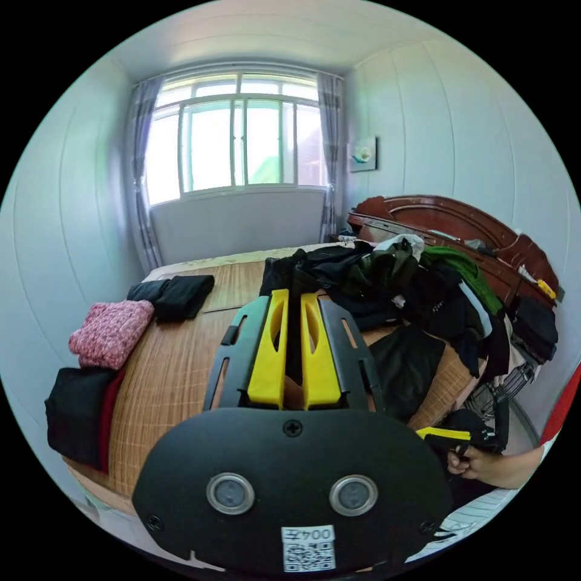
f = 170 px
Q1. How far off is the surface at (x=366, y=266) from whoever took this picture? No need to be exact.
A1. 146 cm

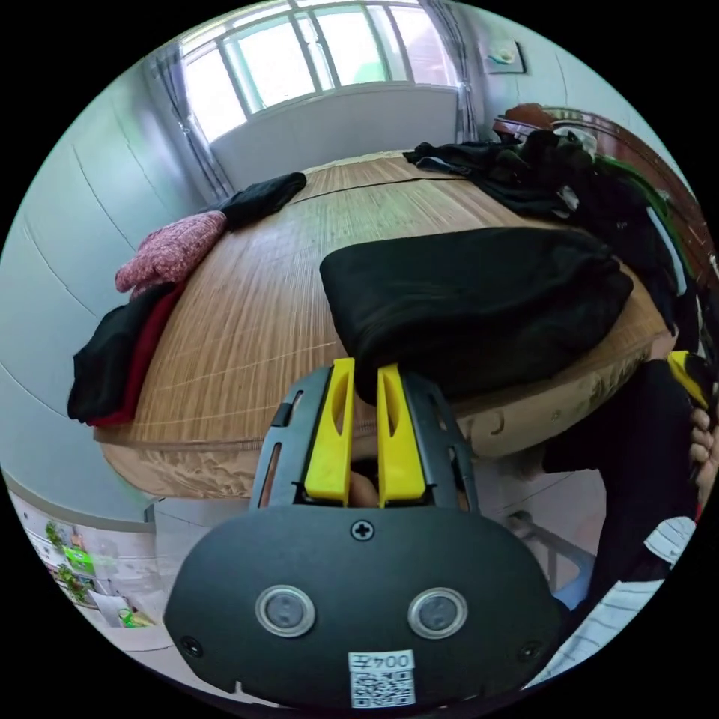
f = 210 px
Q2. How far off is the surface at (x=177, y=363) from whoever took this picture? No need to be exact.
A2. 58 cm

